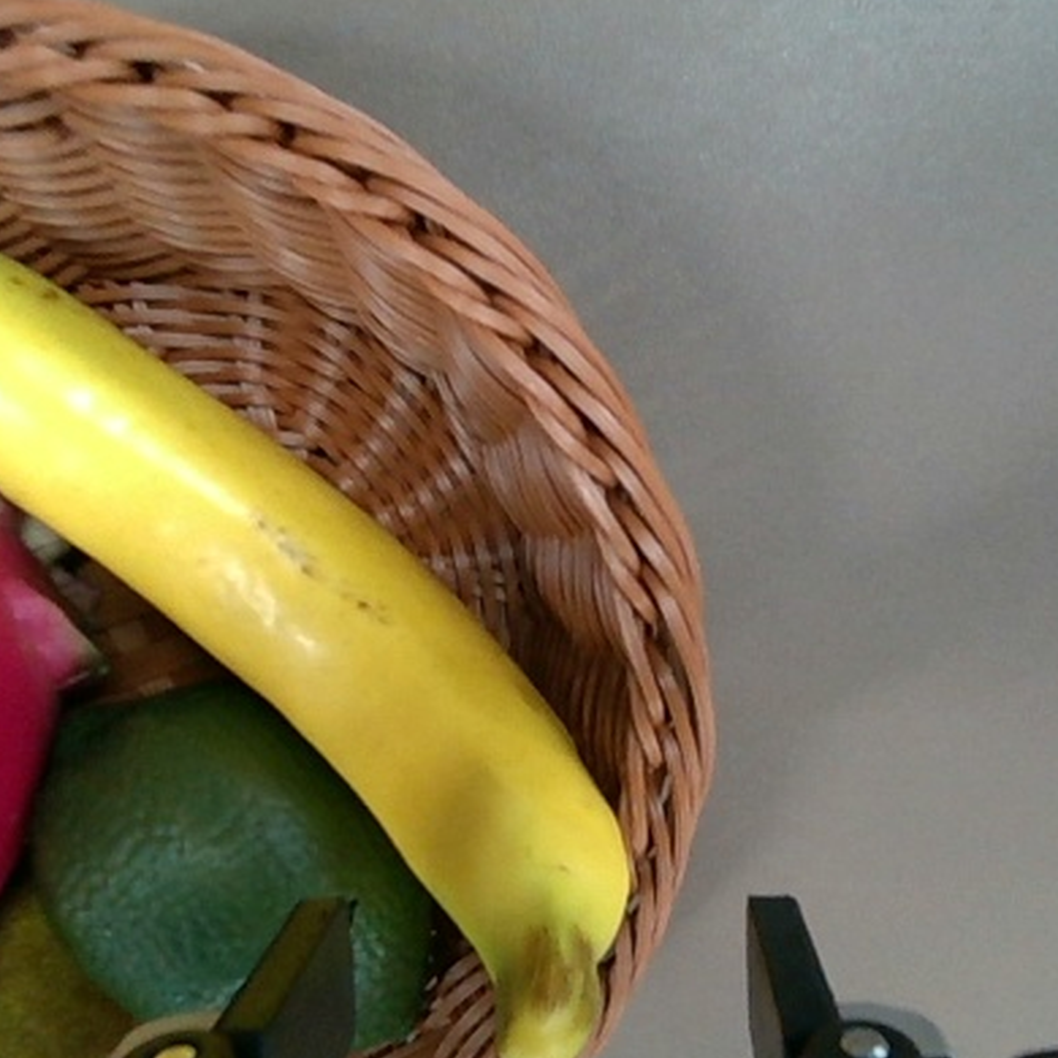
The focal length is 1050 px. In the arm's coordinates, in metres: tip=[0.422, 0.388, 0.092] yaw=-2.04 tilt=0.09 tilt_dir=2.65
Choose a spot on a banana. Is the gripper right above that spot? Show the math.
Banana: at (264, 562)
Going straight down, the gripper lands at: (547, 942)
Error right in the image ~ -0.047 m
Error up in the image ~ 0.056 m
Image right, in the arm's axes = (cos(yaw), sin(yaw)) = (cos(-2.04), sin(-2.04)) = (-0.452, -0.892)
Image up, in the arm's axes = (-sin(yaw), cos(yaw)) = (0.892, -0.452)
Move = error right * image right + error up * image up = -0.047 * (-0.452, -0.892) + 0.056 * (0.892, -0.452) = (0.071, 0.017) m
Goal = tip + move = (0.422, 0.388) + (0.071, 0.017) = (0.493, 0.405) m
Distance to move = sqrt(0.071**2 + 0.017**2) = 0.073 m
Lined up (within 0.02 m)? 0.073 >= 0.02, so no
